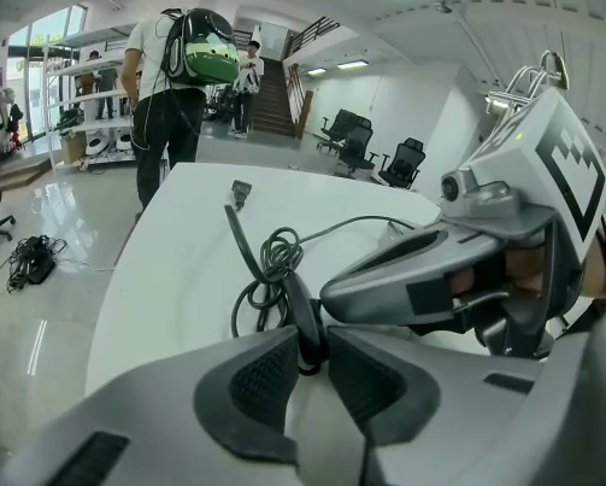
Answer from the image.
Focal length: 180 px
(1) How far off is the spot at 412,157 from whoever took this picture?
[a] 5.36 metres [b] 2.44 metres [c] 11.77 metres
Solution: b
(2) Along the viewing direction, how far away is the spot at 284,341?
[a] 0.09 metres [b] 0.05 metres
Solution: a
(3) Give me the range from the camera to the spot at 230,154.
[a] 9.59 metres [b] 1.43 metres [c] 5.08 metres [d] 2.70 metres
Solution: d
